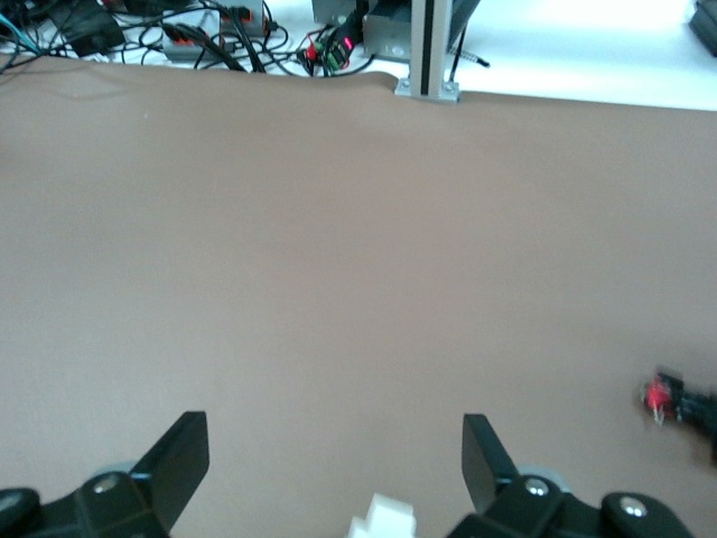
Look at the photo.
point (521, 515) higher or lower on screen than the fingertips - Lower.
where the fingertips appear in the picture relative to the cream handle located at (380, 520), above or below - Above.
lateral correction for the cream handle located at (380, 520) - 0.8 inches right.
